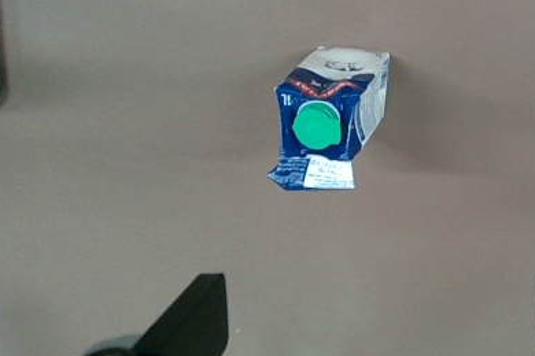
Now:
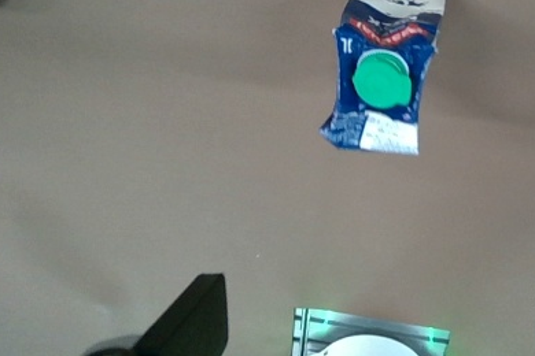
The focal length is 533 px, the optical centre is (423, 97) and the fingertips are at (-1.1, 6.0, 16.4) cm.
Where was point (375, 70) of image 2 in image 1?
[310, 117]
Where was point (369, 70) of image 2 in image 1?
[305, 118]
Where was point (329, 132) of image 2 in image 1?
[276, 174]
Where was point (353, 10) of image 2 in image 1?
[297, 75]
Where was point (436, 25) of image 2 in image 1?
[369, 81]
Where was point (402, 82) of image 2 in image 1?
[333, 125]
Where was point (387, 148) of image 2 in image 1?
[327, 185]
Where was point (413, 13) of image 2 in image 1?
[351, 75]
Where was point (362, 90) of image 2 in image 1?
[301, 136]
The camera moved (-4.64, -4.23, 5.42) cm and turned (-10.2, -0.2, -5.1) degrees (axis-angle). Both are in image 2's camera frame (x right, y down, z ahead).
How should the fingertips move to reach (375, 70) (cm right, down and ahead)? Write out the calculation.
Same point in image 1: (310, 117)
Lens distortion: small
Corrected for the turn = (310, 117) rotated by (10.2, 0.2, 5.1) degrees = (314, 12)
Disparity in x = 314 − 375 = -61 px
Pixels from centre = 314 − 423 = -109 px
Depth = (focal length × move right − pixels from centre × move ahead) / disparity = (533 × (-4.64) − (-109) × 5.42) / (-61) = (-2473.12 − (-590.78)) / (-61) = -1882.34 / (-61) = 30.9 cm
Right of the camera = (x − centre x) × depth / focal length = (375 − 423) × 30.9 / 533 = -2.8 cm
Down from the camera = (y − centre y) × depth / focal length = (70 − 97) × 30.9 / 533 = -1.6 cm
From the fingertips = (right, down, depth) − fingertips = (-2.8, -1.6, 30.9) − (-1.1, 6.0, 16.4) = (-1.7, -7.6, 14.5) cm
Between the fingers? no
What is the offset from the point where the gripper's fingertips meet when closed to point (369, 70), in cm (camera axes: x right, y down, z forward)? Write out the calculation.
Same point in image 1: (305, 118)
Lens distortion: small
Corrected for the turn = (305, 118) rotated by (10.2, 0.2, 5.1) degrees = (309, 12)
Disparity in x = 309 − 369 = -60 px
Pixels from centre = 309 − 423 = -114 px
Depth = (focal length × move right − pixels from centre × move ahead) / disparity = (533 × (-4.64) − (-114) × 5.42) / (-60) = (-2473.12 − (-617.88)) / (-60) = -1855.24 / (-60) = 30.9 cm
Right of the camera = (x − centre x) × depth / focal length = (369 − 423) × 30.9 / 533 = -3.1 cm
Down from the camera = (y − centre y) × depth / focal length = (70 − 97) × 30.9 / 533 = -1.6 cm
From the fingertips = (right, down, depth) − fingertips = (-3.1, -1.6, 30.9) − (-1.1, 6.0, 16.4) = (-2.0, -7.6, 14.5) cm
Between the fingers? no
